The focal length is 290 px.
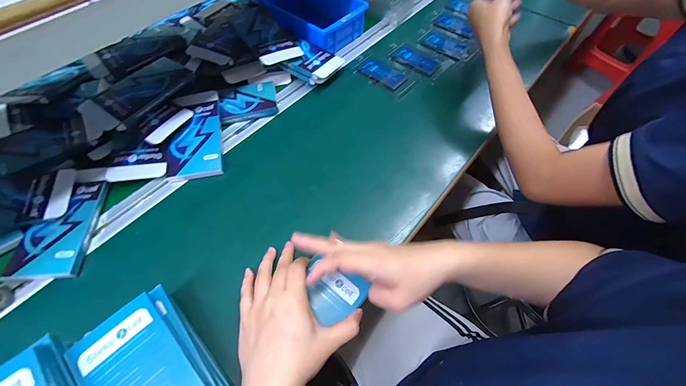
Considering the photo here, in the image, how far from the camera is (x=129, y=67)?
490 mm

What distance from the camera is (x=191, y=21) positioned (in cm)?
58.4

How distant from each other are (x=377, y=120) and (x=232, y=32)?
31.6cm

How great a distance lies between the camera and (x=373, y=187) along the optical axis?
0.423 m

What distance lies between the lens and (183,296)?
1.104ft

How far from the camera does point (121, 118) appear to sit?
0.418 metres

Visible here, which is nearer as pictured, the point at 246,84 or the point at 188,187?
the point at 188,187

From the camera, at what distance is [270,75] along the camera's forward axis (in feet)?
1.765

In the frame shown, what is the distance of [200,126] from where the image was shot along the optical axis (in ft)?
1.474

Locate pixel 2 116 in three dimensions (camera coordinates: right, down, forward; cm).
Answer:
(-51.9, -11.6, 44.7)

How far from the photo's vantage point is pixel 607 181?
1.029 ft

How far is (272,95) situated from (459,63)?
1.167ft

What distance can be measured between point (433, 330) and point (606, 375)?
0.356m

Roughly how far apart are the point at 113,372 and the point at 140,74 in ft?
1.357

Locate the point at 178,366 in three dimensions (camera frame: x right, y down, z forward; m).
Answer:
(-0.145, 0.153, 0.258)

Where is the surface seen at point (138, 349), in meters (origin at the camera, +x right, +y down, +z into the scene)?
(-0.185, 0.141, 0.263)

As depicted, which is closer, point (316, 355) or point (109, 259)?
point (316, 355)

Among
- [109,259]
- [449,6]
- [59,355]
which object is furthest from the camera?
[449,6]

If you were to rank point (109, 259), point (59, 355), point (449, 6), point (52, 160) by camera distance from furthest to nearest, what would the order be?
point (449, 6)
point (52, 160)
point (109, 259)
point (59, 355)

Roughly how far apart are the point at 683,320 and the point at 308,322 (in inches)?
10.33

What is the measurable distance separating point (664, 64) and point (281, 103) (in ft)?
1.750

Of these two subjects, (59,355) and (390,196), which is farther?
(390,196)

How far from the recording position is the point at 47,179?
0.390m
